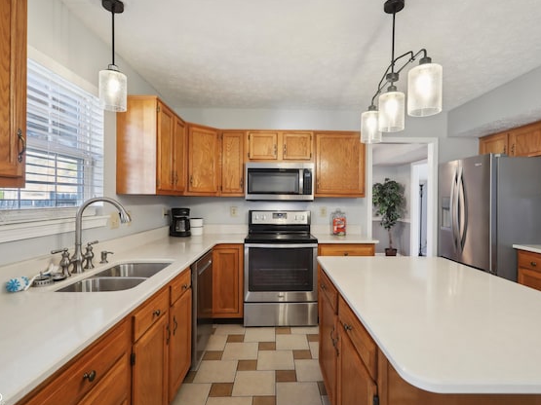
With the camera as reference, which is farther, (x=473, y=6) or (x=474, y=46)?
(x=474, y=46)

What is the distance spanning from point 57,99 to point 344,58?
6.50 feet

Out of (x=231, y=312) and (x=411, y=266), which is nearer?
(x=411, y=266)

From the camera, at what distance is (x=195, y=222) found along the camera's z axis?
332 centimetres

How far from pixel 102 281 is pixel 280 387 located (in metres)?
1.36

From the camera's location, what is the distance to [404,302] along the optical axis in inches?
43.3

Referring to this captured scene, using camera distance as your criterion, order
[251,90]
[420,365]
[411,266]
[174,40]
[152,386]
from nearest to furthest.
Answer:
[420,365] < [152,386] < [411,266] < [174,40] < [251,90]

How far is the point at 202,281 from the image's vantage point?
241 centimetres

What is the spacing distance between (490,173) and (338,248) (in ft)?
5.35

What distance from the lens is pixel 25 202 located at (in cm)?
156

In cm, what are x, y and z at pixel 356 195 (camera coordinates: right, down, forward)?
(101, -9, 332)

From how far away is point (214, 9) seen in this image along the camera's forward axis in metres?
1.76

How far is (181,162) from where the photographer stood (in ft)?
9.70

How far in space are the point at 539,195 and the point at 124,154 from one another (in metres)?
3.74

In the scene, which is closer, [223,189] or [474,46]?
[474,46]

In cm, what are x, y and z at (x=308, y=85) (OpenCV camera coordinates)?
(37, -114, 280)

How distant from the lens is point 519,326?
867 mm

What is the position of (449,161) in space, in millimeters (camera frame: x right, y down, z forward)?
(2252, -519, 3501)

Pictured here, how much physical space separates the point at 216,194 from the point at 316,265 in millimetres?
1376

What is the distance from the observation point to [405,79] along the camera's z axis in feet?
8.61

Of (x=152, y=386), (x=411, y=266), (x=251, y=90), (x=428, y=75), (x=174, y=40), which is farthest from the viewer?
(x=251, y=90)

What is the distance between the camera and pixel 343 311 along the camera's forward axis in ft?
4.44

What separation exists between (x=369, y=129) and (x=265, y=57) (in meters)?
1.10
